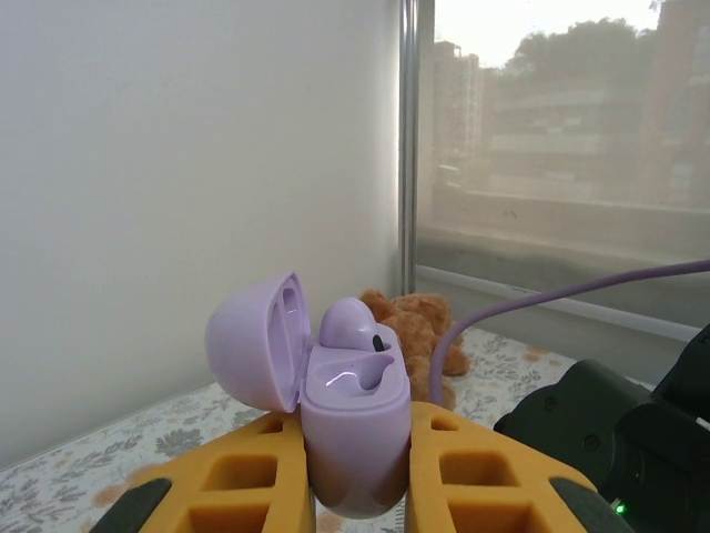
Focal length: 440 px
In this photo, of the spot at (x=308, y=264) and the spot at (x=472, y=481), the more distant one is the spot at (x=308, y=264).
distance from the case at (x=353, y=422) to the spot at (x=284, y=278) is roughly 3.4 centimetres
The Euclidean distance from the spot at (x=546, y=110) to the spot at (x=308, y=264) measures 53.1 centimetres.
The range from the camera to the case at (x=353, y=422) is 7.1 centimetres.
Of the spot at (x=245, y=474) and the spot at (x=546, y=110), nearest the camera position is the spot at (x=245, y=474).
The estimated depth of the spot at (x=284, y=278) from the camera is 9.2 centimetres.
From where the picture was taken, the spot at (x=124, y=245) is about 62.7 centimetres away.
